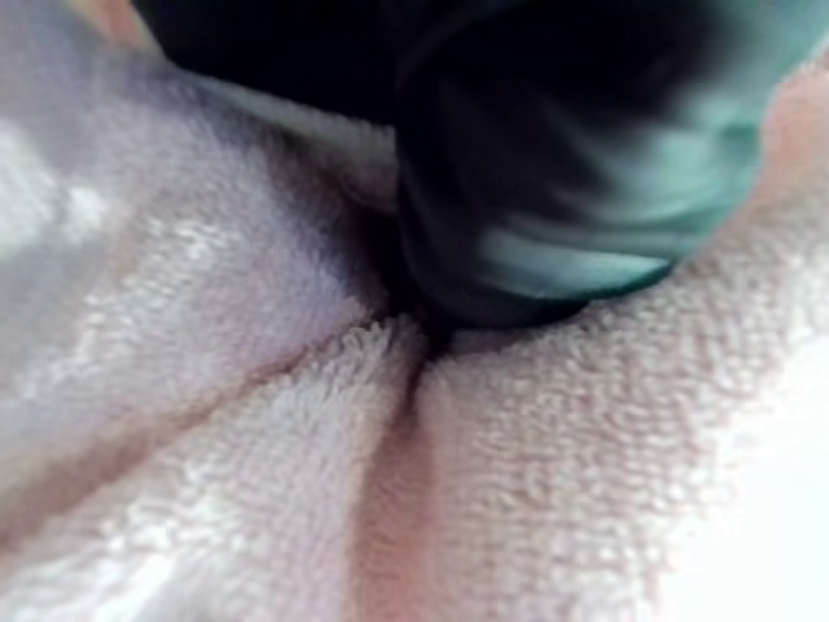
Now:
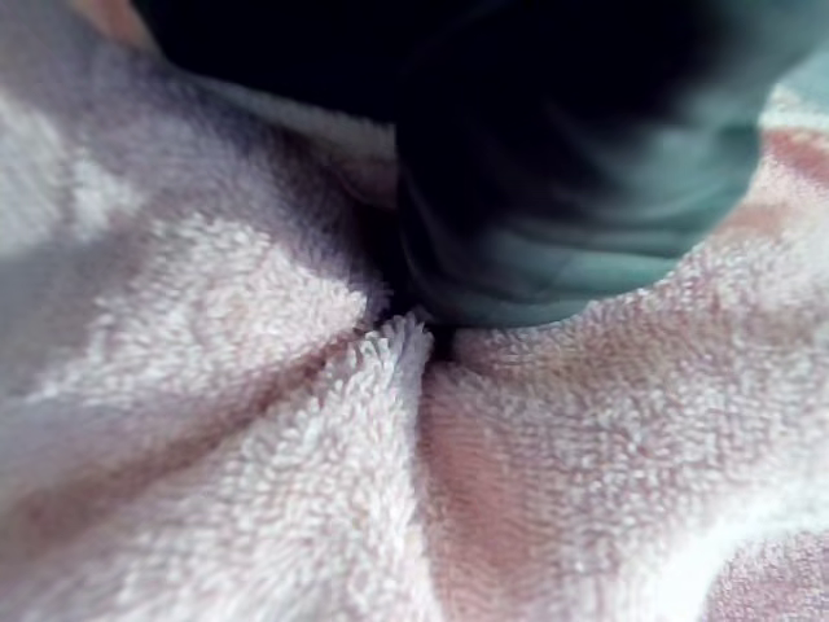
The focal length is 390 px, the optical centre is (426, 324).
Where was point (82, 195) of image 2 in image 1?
moved
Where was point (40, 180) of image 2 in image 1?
moved
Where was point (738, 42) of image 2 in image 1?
on the gripper
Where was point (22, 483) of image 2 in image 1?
out of view
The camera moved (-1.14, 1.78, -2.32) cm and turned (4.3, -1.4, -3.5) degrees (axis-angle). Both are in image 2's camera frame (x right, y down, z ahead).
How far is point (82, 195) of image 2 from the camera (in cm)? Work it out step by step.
Same point in image 1: it moved, so can't triangulate
Depth ≈ 7.8 cm
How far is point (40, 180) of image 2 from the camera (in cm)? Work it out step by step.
Same point in image 1: it moved, so can't triangulate
Depth ≈ 7.7 cm
